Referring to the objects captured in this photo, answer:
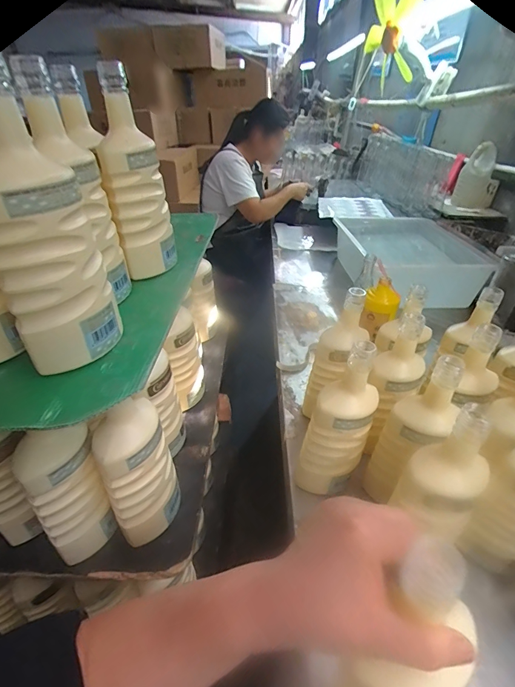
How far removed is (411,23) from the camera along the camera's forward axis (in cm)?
117.0

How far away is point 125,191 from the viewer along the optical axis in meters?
0.444

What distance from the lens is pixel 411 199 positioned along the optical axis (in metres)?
1.465

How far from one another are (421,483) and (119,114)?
575 mm

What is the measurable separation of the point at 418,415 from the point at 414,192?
1305mm

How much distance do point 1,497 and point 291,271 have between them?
1.060 meters

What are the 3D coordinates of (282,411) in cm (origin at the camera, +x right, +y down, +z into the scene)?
(4.9, 13.2, 68.7)

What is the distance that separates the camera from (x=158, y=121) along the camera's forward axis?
6.844 feet

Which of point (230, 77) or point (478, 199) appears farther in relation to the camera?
point (230, 77)

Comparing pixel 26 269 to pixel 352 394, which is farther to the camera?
pixel 352 394

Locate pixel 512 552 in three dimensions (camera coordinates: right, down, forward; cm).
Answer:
(30.4, 25.0, 42.0)

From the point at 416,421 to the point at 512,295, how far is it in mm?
658

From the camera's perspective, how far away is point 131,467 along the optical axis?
0.383 metres

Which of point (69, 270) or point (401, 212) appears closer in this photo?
point (69, 270)

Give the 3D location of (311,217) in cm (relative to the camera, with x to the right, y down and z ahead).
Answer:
(26.6, -61.7, 172.5)

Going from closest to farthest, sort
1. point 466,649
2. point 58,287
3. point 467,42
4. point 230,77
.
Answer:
point 466,649 → point 58,287 → point 467,42 → point 230,77

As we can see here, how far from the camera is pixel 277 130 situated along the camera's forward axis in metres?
1.529

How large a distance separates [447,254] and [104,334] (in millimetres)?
1303

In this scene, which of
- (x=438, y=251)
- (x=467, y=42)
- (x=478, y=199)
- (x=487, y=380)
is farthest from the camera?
(x=467, y=42)

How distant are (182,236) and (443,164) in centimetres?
122.6

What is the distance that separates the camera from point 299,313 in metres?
1.021

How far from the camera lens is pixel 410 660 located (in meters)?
0.200

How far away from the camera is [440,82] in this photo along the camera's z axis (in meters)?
1.263
